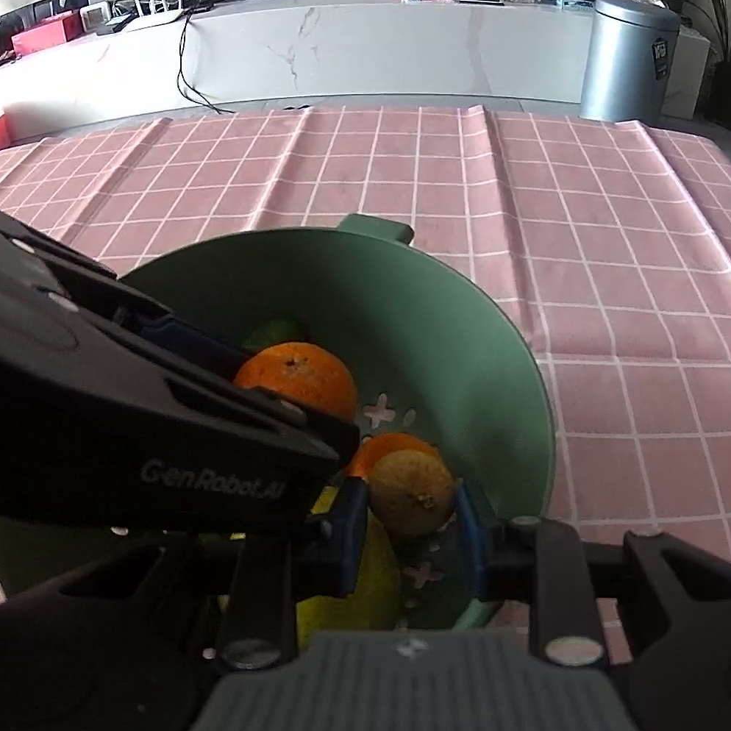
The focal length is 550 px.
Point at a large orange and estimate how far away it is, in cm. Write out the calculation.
Pixel: (298, 379)
Edges: (251, 357), (357, 391)
Size in the image = √((357 − 251)² + (391 − 357)²) = 111 px
Physical size ≈ 3.7 cm
Distance = focal length × physical size ÷ size in the image = 550 × 3.7 ÷ 111 = 18.3 cm
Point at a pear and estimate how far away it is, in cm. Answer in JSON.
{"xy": [375, 585], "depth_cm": 15.6}
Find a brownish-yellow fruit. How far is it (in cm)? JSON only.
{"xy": [412, 490], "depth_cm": 14.1}
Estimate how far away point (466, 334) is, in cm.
21.4
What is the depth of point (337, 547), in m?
0.098
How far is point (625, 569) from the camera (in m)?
0.084
